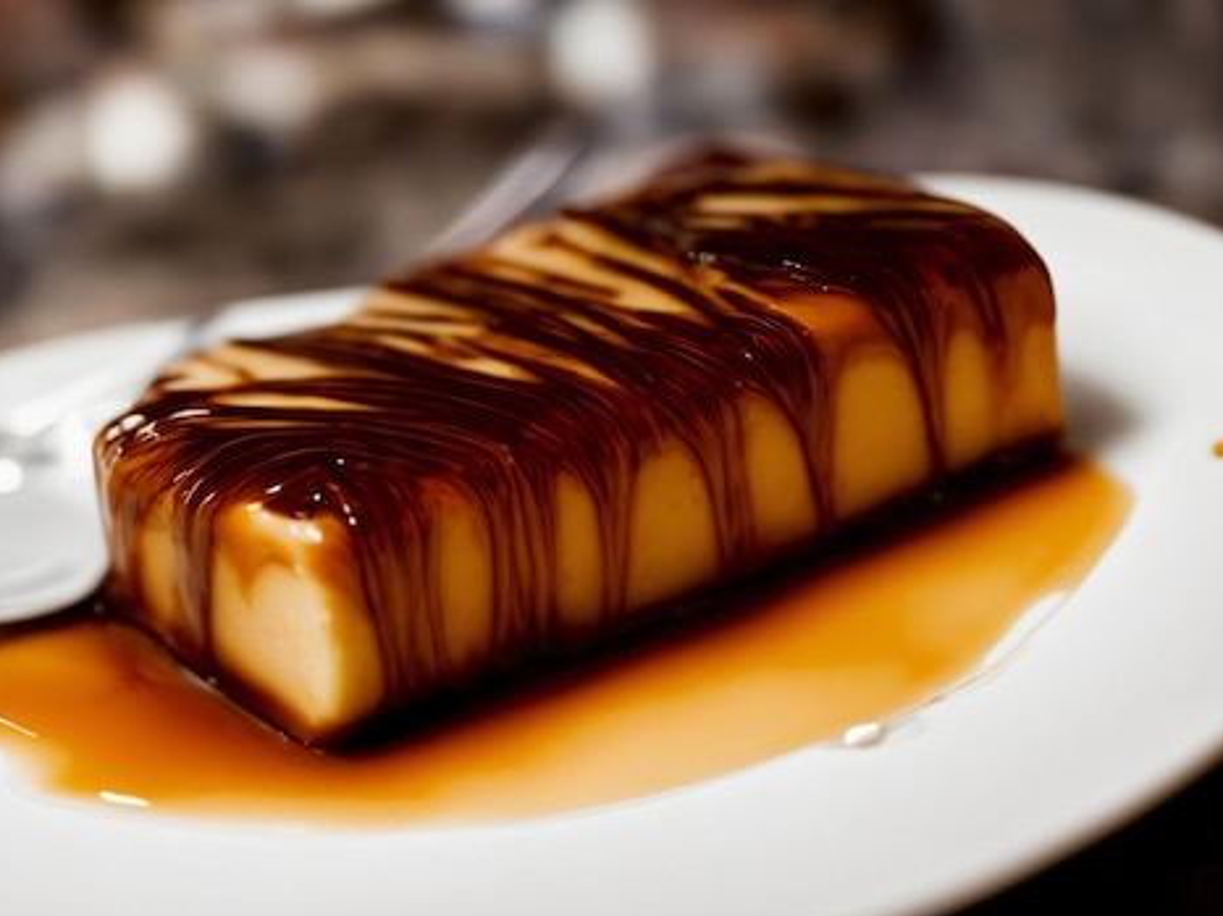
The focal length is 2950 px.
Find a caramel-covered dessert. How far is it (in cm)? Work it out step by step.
Position in the image: (570, 431)
Edge pixels: (106, 589), (1043, 274)
Apparent span = √((1043 − 106)² + (589 − 274)²) = 989 px
Real span ≈ 11.0 cm
Distance from the camera = focal length × real span / apparent span = 2950 × 11.0 / 989 = 32.8 cm
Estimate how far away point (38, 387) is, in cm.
39.7
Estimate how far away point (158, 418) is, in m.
0.333
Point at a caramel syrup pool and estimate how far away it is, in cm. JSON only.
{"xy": [562, 723], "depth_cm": 30.9}
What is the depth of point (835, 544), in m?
0.341
